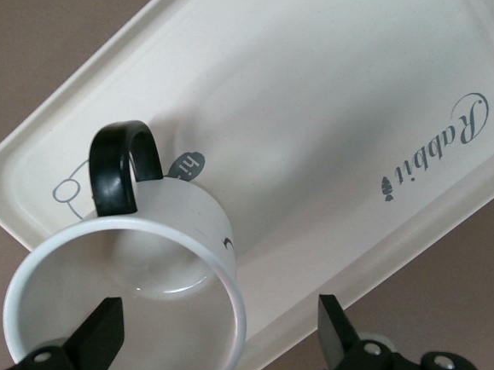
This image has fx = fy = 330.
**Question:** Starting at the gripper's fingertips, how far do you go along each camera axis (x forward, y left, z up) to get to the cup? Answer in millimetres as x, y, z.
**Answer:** (46, 47, 19)

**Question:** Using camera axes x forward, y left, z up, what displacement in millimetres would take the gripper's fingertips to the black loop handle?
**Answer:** (-32, 39, 76)

